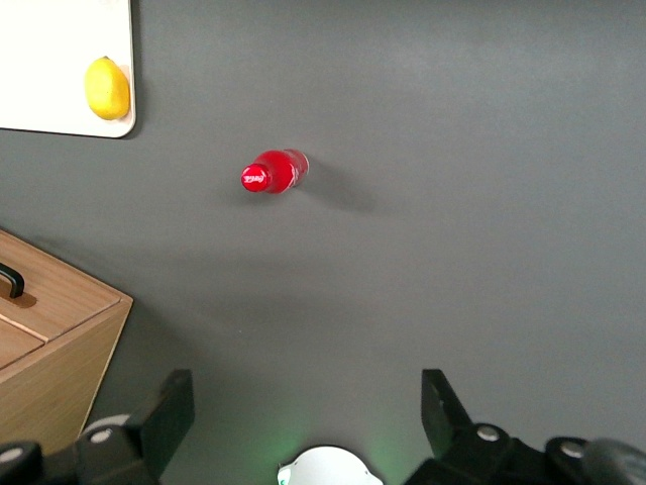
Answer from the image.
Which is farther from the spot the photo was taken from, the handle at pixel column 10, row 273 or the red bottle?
handle

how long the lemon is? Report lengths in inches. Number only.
3.3

